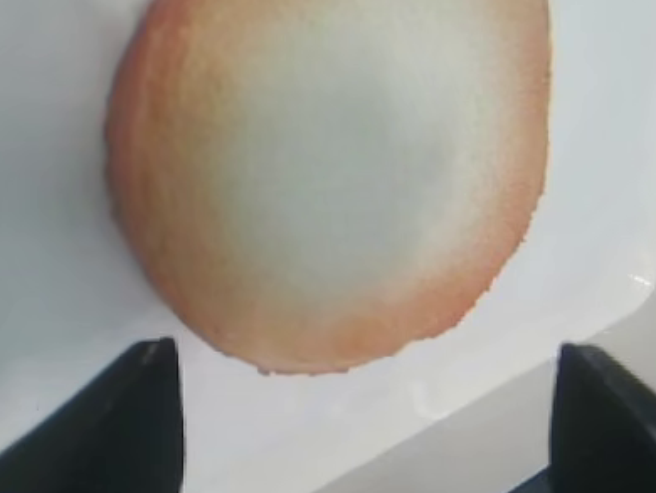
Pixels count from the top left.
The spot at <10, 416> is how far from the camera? Roughly 15.4 cm from the viewpoint.
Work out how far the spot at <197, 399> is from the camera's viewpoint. Somewhere near 17.5 cm.
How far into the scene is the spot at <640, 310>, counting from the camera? Approximately 25.9 cm.
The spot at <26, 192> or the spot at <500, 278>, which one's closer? I'd say the spot at <26, 192>.
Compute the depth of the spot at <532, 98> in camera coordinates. I'd estimate 17.3 cm.
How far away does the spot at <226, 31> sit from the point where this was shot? The camera is 13.2 cm from the spot at <226, 31>.
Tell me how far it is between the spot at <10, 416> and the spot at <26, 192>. Close to 4.3 cm.
